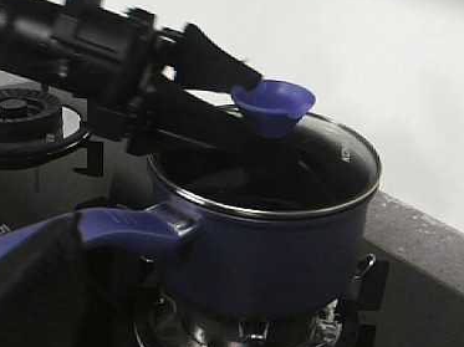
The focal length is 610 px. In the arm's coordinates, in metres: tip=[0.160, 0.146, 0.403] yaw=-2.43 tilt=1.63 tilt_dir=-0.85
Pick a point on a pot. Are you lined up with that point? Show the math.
Pot: pixel (269, 253)
Spot straight below the gripper: below the picture
Error right in the picture ≈ -0.012 m
Error up in the picture ≈ 0.236 m
Picture right, in the arm's axes = (cos(yaw), sin(yaw)) = (cos(-2.43), sin(-2.43)) = (-0.757, -0.653)
Picture up, in the arm's axes = (-sin(yaw), cos(yaw)) = (0.653, -0.757)
Move = error right * picture right + error up * picture up = -0.012 * (-0.757, -0.653) + 0.236 * (0.653, -0.757) = (0.163, -0.171) m
Goal = tip + move = (0.160, 0.146) + (0.163, -0.171) = (0.323, -0.025) m
Length of the move = sqrt(0.163^2 + (-0.171)^2) = 0.236 m
Lined up (within 0.02 m)? 0.236 >= 0.02, so no
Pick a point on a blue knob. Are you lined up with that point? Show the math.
Blue knob: pixel (271, 105)
Spot straight below the gripper: below the picture
Error right in the picture ≈ -0.019 m
Error up in the picture ≈ 0.301 m
Picture right, in the arm's axes = (cos(yaw), sin(yaw)) = (cos(-2.43), sin(-2.43)) = (-0.757, -0.653)
Picture up, in the arm's axes = (-sin(yaw), cos(yaw)) = (0.653, -0.757)
Move = error right * picture right + error up * picture up = -0.019 * (-0.757, -0.653) + 0.301 * (0.653, -0.757) = (0.211, -0.215) m
Goal = tip + move = (0.160, 0.146) + (0.211, -0.215) = (0.371, -0.069) m
Length of the move = sqrt(0.211^2 + (-0.215)^2) = 0.301 m
Lined up (within 0.02 m)? 0.301 >= 0.02, so no
